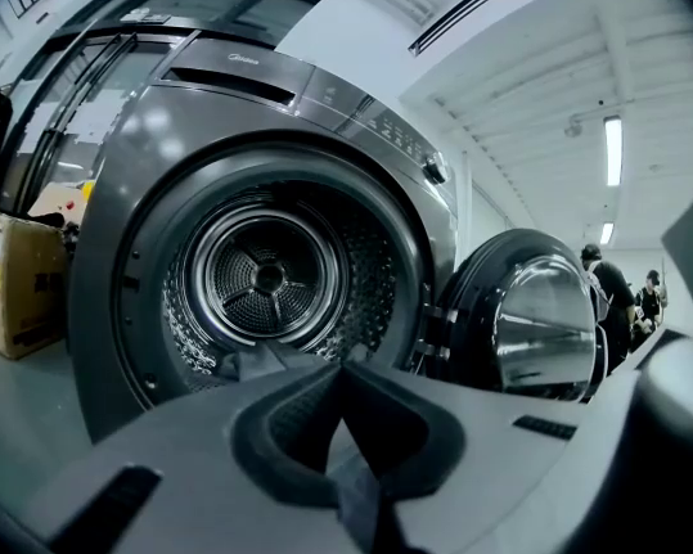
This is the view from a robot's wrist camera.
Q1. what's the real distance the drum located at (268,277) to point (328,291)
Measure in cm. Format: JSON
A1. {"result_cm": 23.4}

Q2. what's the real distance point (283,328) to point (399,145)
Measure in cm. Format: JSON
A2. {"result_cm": 66.8}

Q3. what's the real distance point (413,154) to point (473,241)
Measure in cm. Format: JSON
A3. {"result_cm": 254.8}

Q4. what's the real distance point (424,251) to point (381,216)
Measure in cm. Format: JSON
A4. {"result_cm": 10.9}

